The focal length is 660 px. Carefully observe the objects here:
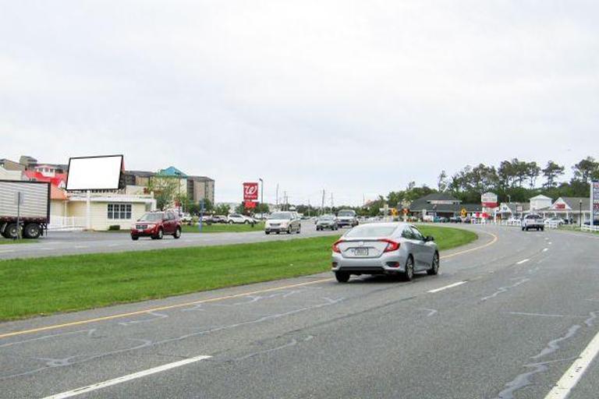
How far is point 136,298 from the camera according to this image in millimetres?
13539

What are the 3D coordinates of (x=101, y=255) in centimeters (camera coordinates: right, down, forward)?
(-722, 206, 2384)

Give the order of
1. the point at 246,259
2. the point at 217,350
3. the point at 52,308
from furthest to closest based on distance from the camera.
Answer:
the point at 246,259, the point at 52,308, the point at 217,350

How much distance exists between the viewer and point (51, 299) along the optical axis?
44.0ft

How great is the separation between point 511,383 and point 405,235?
11159mm

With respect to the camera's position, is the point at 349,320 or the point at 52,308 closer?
the point at 349,320

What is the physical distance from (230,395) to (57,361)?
2.60 m

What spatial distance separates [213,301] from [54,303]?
120 inches

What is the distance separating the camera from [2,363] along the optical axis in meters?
7.31

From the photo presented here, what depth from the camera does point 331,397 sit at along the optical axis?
5.83m

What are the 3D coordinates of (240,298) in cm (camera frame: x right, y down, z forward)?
(-120, 202, 1335)

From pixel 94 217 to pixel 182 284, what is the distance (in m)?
52.1

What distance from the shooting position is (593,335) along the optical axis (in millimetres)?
8852

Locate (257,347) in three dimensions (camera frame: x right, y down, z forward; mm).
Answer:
(-512, 1823, 8047)

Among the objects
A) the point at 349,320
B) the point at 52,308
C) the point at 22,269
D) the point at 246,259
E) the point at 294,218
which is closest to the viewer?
the point at 349,320

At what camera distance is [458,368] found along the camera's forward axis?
6.93 m

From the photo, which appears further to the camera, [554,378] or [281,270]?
[281,270]

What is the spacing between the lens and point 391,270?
16.3m

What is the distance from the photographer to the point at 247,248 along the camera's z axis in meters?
31.4

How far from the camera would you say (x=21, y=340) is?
29.0ft

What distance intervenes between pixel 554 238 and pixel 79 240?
3305cm

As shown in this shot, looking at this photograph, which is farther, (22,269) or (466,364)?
(22,269)

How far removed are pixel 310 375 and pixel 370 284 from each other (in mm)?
9977
